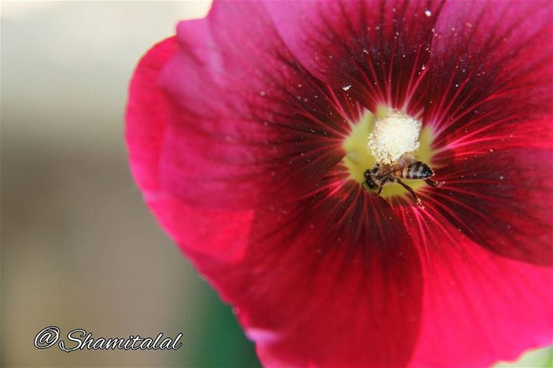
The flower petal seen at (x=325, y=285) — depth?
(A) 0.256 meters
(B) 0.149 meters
(B)
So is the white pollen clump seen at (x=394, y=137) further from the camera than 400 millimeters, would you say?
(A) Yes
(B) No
(B)
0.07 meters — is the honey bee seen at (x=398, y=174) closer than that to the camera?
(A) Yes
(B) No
(B)
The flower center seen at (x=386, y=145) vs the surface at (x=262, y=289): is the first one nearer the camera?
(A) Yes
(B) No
(B)
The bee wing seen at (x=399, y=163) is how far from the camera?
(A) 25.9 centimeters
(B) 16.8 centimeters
(B)
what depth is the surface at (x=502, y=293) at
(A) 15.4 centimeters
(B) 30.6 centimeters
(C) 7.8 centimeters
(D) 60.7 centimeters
(A)
